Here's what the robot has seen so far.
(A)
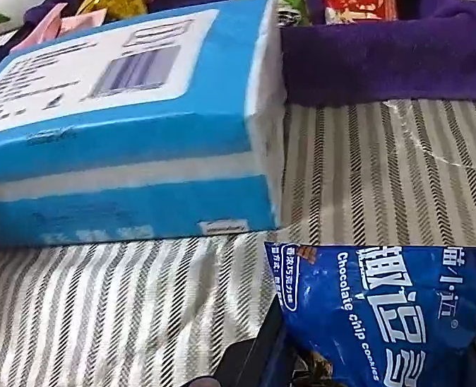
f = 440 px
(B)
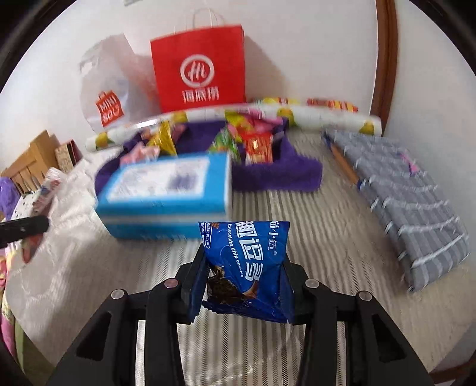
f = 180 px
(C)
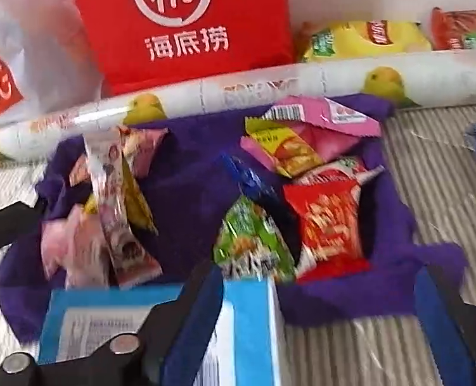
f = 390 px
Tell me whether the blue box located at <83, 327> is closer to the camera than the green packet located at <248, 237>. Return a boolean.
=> true
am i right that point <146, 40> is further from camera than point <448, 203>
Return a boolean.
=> true
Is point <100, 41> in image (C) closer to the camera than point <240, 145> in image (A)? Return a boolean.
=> false
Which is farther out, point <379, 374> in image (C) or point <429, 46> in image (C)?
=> point <429, 46> in image (C)
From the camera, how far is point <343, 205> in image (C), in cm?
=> about 26.7 centimeters
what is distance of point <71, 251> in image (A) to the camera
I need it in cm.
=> about 17.6 centimeters
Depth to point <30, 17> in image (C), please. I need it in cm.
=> about 37.0 centimeters
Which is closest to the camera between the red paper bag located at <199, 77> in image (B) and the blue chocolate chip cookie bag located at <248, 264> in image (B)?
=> the blue chocolate chip cookie bag
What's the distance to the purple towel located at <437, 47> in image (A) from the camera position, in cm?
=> about 18.0 centimeters
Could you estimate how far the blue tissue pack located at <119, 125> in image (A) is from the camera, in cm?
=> about 13.1 centimeters
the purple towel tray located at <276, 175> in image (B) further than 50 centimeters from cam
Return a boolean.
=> false
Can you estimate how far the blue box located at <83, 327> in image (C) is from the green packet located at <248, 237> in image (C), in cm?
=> about 12.6 centimeters
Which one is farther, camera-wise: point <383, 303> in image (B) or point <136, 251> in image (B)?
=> point <136, 251> in image (B)
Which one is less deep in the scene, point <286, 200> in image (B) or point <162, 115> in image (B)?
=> point <286, 200> in image (B)
